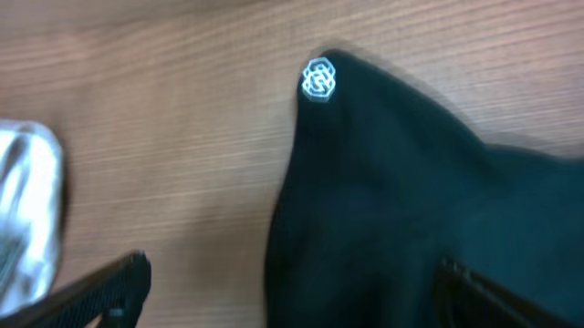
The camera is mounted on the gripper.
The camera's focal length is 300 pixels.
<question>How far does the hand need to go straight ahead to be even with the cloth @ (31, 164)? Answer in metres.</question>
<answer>0.104 metres</answer>
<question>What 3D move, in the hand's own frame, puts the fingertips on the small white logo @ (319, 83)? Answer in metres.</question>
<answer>Right: 0.019 metres, up: 0.033 metres and forward: 0.135 metres</answer>
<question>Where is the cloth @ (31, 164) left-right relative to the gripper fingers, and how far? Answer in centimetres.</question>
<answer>Left: 17.3 centimetres</answer>
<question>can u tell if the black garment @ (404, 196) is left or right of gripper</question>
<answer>Right</answer>
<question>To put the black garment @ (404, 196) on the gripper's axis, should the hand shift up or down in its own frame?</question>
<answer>Down</answer>
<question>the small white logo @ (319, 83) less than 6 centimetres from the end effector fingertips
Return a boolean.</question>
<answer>False</answer>
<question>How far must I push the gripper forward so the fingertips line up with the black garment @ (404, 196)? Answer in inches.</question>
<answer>3.4 inches</answer>
